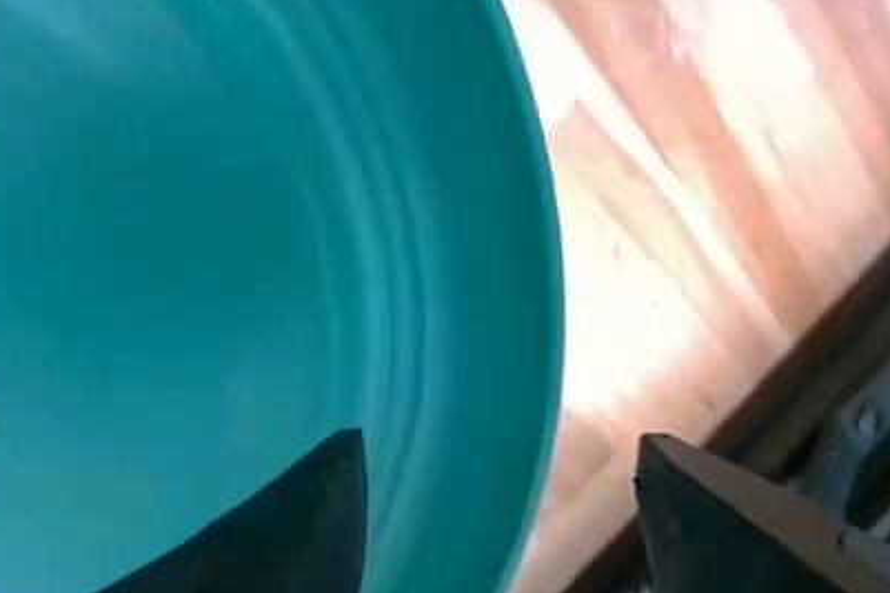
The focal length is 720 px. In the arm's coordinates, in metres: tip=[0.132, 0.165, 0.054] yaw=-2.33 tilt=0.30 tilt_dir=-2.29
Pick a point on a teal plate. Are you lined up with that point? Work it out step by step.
Teal plate: at (138, 216)
Going straight down, the gripper lands at: (436, 373)
Gap right in the picture ≈ -0.052 m
Gap up in the picture ≈ 0.032 m
Picture right, in the arm's axes = (cos(yaw), sin(yaw)) = (cos(-2.33), sin(-2.33)) = (-0.688, -0.725)
Picture up, in the arm's axes = (-sin(yaw), cos(yaw)) = (0.725, -0.688)
Move = gap right · picture right + gap up · picture up = -0.052 · (-0.688, -0.725) + 0.032 · (0.725, -0.688) = (0.059, 0.016) m
Goal = tip + move = (0.132, 0.165) + (0.059, 0.016) = (0.191, 0.181) m
Length of the move = √(0.059² + 0.016²) = 0.061 m
Lined up (within 0.02 m)? 0.061 ≥ 0.02, so no
